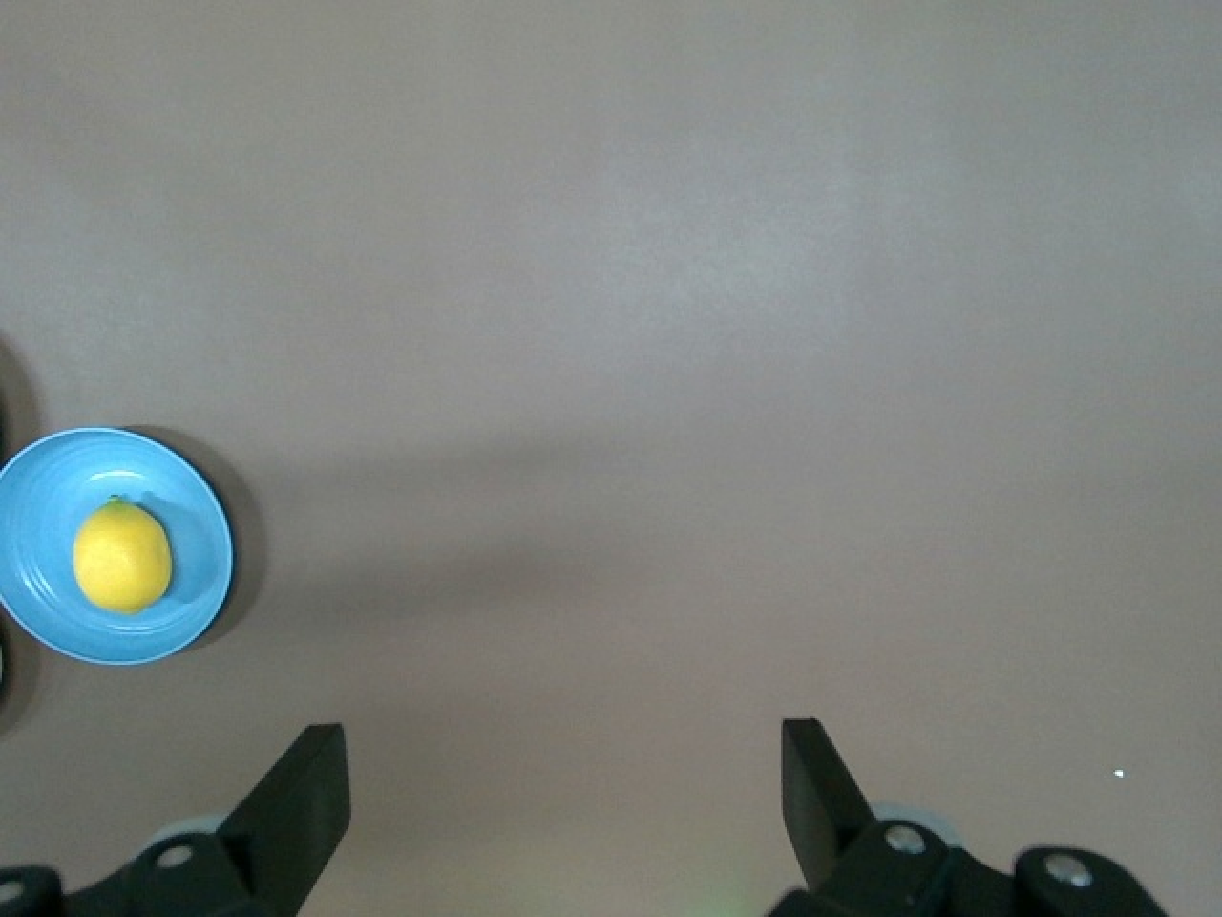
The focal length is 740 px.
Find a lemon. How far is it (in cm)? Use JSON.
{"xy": [123, 558], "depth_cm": 56.1}
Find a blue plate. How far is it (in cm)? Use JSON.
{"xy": [197, 553], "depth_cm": 61.0}
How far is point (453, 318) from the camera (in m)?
0.594
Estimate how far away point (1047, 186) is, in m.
0.584
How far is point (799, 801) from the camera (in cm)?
13.6
